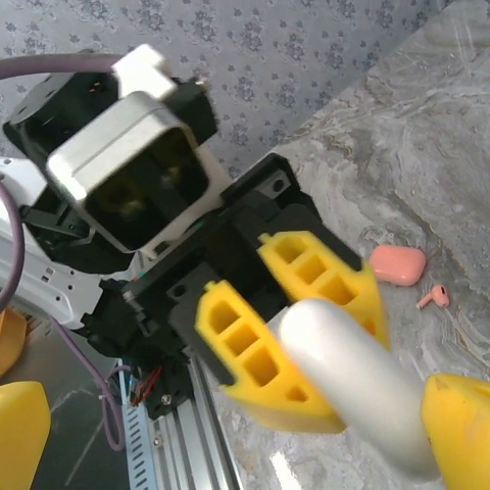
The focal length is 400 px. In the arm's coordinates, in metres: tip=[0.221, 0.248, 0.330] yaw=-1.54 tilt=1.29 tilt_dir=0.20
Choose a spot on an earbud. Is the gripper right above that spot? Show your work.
Earbud: at (438, 295)
Going straight down, the gripper lands: below the image
Gap right in the image ≈ 0.059 m
Gap up in the image ≈ 0.201 m
Image right, in the arm's axes = (cos(yaw), sin(yaw)) = (cos(-1.54), sin(-1.54)) = (0.031, -1.000)
Image up, in the arm's axes = (-sin(yaw), cos(yaw)) = (1.000, 0.031)
Move = gap right × image right + gap up × image up = 0.059 × (0.031, -1.000) + 0.201 × (1.000, 0.031) = (0.203, -0.053) m
New position = tip + move = (0.221, 0.248) + (0.203, -0.053) = (0.424, 0.195) m
Length of the move = √(0.203² + (-0.053)²) = 0.210 m
Lined up (within 0.02 m)? 0.210 ≥ 0.02, so no
